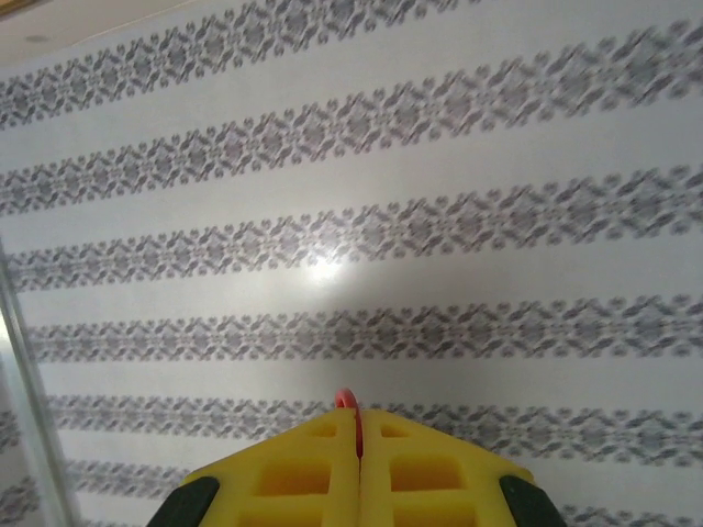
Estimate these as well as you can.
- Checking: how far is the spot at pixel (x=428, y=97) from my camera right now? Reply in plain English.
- Close to 0.494m.
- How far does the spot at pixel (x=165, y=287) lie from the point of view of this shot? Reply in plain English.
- 0.665m or so.
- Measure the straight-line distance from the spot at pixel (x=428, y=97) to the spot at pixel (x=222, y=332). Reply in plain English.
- 0.437m
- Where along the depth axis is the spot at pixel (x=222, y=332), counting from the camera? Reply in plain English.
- About 0.651m.
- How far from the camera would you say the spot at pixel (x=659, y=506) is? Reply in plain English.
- Looks like 0.504m.
